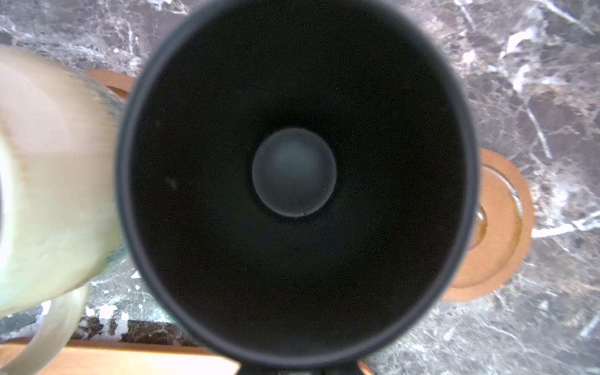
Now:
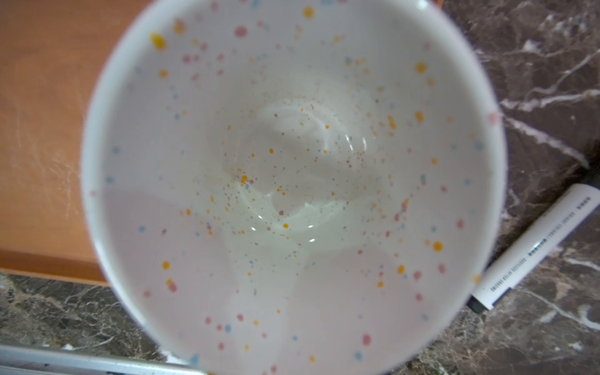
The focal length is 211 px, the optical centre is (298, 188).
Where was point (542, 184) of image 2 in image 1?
out of view
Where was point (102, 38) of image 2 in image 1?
out of view
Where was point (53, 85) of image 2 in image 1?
out of view
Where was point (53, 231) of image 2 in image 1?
out of view
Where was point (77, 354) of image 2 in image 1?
out of view
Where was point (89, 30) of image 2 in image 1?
out of view
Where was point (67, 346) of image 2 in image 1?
out of view
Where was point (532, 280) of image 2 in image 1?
out of view
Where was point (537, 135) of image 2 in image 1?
out of view
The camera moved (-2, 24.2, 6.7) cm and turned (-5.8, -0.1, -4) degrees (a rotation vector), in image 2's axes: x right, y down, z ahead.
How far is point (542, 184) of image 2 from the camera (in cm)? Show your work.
In image 1: out of view, so can't triangulate
Estimated depth ≈ 14.9 cm
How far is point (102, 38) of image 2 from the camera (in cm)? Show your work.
In image 1: out of view, so can't triangulate
Estimated depth ≈ 12.1 cm
